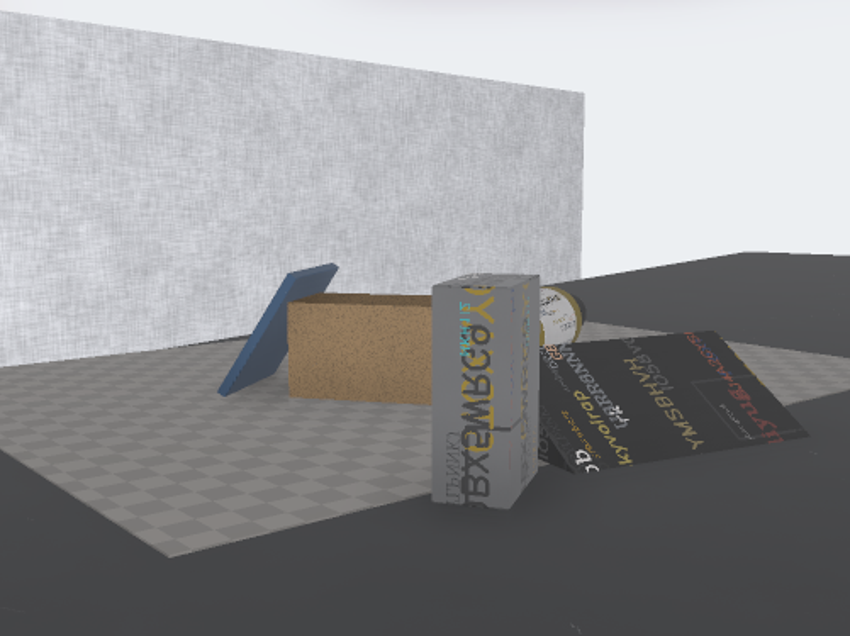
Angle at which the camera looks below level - 8 deg
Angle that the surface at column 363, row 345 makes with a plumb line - 0 deg
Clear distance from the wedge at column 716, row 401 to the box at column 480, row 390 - 0.012 meters
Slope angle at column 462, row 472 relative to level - 90 deg
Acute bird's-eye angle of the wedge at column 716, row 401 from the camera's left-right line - 28 deg
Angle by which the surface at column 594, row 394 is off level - 32 deg
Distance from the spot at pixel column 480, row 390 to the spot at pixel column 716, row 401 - 0.170 meters
